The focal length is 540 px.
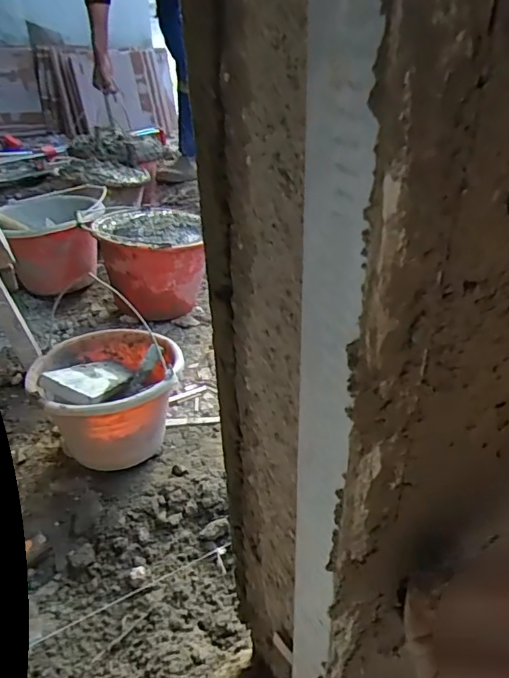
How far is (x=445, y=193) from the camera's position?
14.7cm

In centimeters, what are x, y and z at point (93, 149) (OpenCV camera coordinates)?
(-55.4, -65.2, 185.2)

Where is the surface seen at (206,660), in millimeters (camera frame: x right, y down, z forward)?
(-55, 373, 623)

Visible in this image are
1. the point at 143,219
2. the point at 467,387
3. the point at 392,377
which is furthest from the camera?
the point at 143,219

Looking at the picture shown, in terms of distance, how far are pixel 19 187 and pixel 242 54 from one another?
2324 mm

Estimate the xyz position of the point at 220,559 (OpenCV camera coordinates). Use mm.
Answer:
(-47, 307, 747)

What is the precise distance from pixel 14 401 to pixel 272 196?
101.3cm

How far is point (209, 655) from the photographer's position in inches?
24.83

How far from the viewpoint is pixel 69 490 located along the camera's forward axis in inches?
34.86

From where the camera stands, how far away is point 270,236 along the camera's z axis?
24.4 centimetres

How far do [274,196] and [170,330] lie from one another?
3.478 ft

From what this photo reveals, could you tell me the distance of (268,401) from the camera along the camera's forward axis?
1.024ft

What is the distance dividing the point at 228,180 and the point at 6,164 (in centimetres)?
238.8

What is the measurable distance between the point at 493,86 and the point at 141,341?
0.90 meters

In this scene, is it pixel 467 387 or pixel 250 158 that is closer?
pixel 467 387

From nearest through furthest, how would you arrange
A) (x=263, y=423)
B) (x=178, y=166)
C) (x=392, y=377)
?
(x=392, y=377)
(x=263, y=423)
(x=178, y=166)

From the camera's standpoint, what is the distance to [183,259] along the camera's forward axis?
120.0 centimetres

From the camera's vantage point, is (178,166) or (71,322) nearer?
(71,322)

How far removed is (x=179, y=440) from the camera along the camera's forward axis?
977 mm

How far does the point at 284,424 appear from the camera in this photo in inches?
11.94

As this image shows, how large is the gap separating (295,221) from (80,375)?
70.2 cm

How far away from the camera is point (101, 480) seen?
89.8 cm

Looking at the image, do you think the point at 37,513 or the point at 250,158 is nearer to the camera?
the point at 250,158
